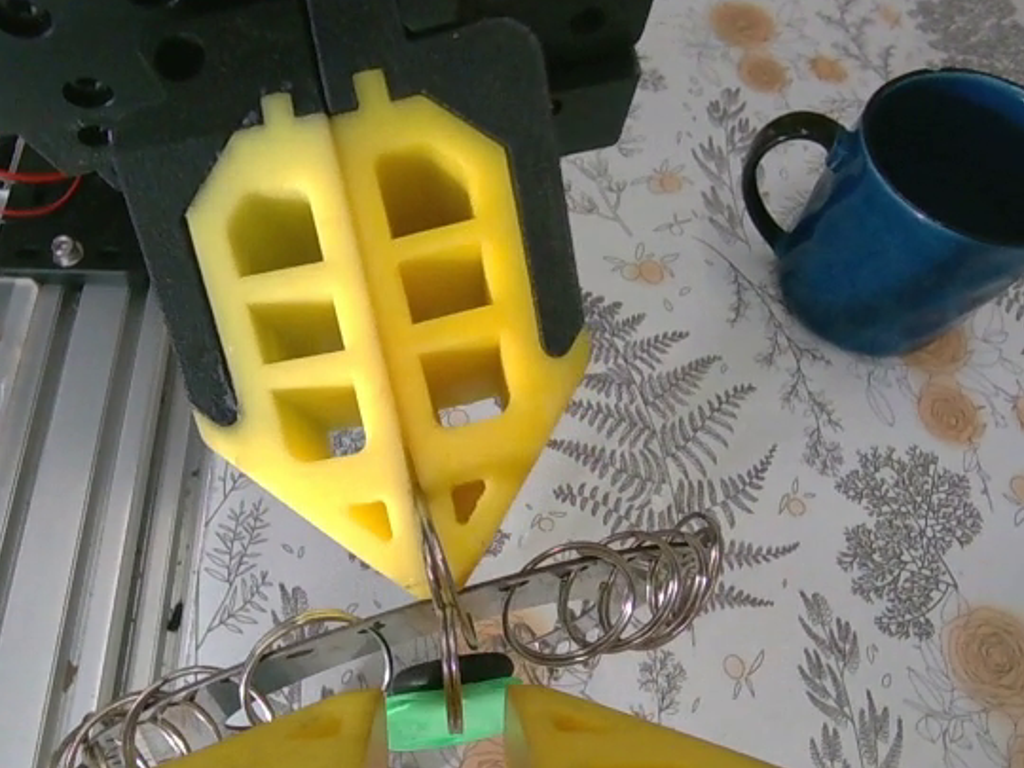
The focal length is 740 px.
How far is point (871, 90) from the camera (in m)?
0.408
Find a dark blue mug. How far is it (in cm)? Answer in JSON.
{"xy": [918, 222], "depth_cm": 26.2}
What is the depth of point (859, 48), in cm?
42.2
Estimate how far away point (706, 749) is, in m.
0.072
